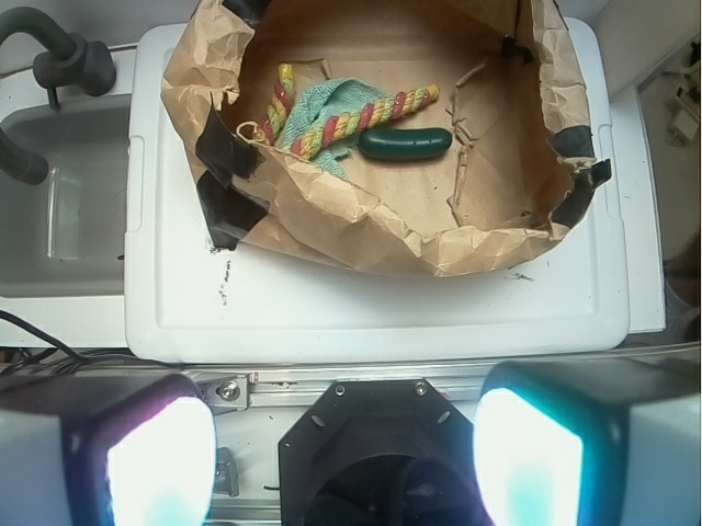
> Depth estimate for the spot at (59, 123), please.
359 millimetres
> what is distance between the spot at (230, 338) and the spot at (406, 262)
173 millimetres
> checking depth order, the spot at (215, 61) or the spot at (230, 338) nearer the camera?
the spot at (215, 61)
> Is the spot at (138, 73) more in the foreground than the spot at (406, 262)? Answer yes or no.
no
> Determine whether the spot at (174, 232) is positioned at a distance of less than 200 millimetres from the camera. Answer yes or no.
no
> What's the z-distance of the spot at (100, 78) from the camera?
330 millimetres
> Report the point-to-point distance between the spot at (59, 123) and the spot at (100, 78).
77 millimetres
